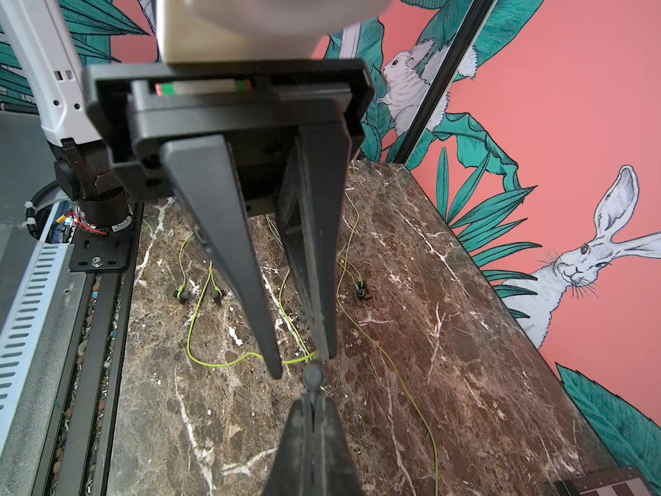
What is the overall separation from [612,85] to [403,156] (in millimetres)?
474

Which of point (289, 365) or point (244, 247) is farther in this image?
point (289, 365)

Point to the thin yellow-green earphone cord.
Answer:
(224,365)

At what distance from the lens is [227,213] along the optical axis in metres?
0.088

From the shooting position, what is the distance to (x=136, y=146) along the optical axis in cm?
8.1

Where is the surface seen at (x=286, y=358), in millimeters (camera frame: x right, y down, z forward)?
(-65, 150, 397)

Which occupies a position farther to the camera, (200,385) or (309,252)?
(200,385)

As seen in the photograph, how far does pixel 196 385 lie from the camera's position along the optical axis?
33.7cm

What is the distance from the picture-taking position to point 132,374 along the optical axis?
12.57 inches

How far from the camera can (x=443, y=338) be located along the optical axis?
1.700 feet

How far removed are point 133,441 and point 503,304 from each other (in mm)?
705

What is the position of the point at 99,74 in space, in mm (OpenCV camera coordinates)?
(-71, -49, 80)

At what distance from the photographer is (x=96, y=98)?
3.17 inches

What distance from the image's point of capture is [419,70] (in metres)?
0.756

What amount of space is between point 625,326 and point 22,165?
105.8 cm

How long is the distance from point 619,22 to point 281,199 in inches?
27.15

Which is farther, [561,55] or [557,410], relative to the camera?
[561,55]

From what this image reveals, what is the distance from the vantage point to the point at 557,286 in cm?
58.1
